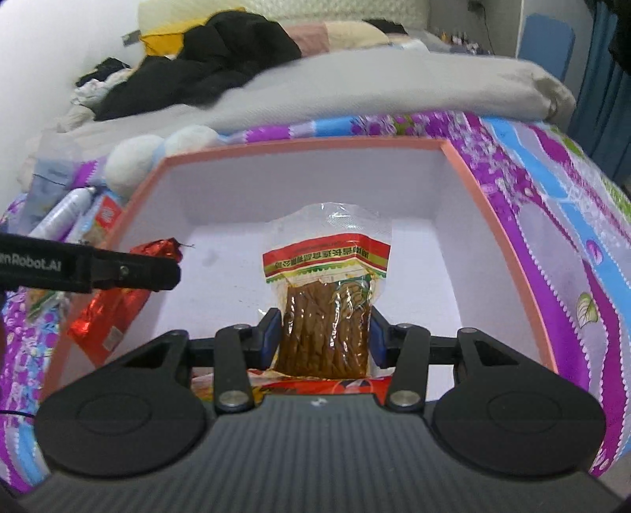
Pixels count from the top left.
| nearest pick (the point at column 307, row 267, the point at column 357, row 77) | point at column 307, row 267 |
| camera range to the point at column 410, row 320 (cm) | 28 |
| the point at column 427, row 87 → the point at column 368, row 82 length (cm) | 13 |
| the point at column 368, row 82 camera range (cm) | 56 |
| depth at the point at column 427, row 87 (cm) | 54 |
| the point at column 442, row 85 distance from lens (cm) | 55 |
